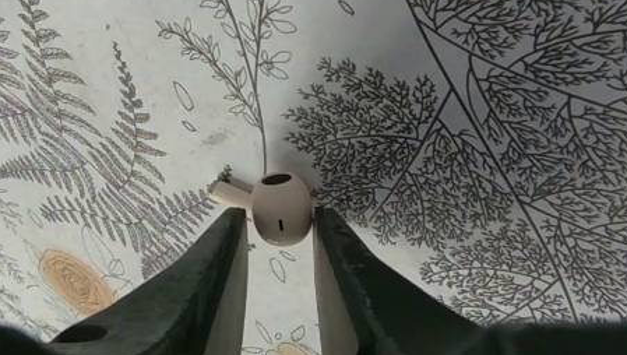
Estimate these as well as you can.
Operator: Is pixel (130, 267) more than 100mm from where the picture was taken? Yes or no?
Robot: Yes
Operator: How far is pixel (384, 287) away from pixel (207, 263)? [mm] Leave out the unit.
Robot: 30
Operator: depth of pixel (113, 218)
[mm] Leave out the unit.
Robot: 202
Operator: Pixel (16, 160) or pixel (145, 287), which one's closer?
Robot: pixel (145, 287)
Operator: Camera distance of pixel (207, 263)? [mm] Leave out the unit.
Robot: 103
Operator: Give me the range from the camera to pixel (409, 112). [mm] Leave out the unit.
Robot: 127
